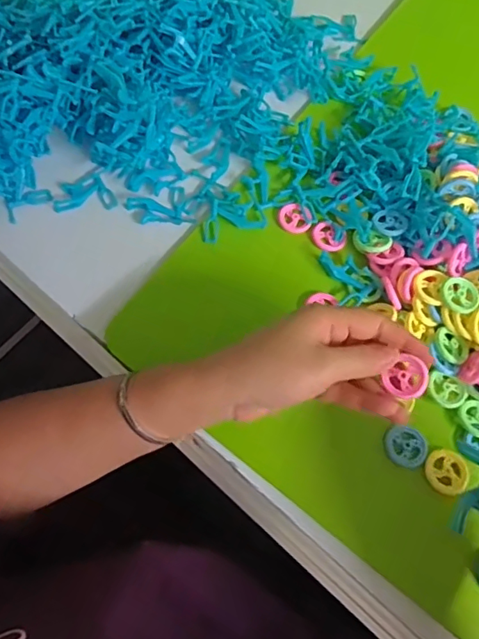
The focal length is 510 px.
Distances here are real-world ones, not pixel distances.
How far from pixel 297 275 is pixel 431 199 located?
128 millimetres

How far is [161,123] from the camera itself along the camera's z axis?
1.469ft

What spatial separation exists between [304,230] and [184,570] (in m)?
0.287

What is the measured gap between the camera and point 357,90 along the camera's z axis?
50.3cm

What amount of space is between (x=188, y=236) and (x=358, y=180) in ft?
0.519

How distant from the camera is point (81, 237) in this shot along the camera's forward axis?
0.438m

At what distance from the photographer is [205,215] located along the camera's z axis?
45.6 cm

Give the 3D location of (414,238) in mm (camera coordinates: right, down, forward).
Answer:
(145, -70, 444)

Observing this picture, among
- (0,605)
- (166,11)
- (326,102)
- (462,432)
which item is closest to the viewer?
(0,605)

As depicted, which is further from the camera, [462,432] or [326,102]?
[326,102]

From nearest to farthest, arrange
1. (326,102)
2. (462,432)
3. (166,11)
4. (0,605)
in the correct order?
1. (0,605)
2. (462,432)
3. (166,11)
4. (326,102)

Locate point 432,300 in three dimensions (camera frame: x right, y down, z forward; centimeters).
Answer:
(14.8, -1.7, 41.8)

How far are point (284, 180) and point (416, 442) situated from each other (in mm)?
244

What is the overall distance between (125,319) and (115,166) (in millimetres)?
147

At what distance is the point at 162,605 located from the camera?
34.7 centimetres

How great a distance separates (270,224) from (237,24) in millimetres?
210

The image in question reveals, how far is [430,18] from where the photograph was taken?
0.527m

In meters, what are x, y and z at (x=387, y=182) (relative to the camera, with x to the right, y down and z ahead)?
(0.130, -0.124, 0.464)

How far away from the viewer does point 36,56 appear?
414 millimetres

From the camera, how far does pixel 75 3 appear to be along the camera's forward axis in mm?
416

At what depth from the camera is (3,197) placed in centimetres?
42.9
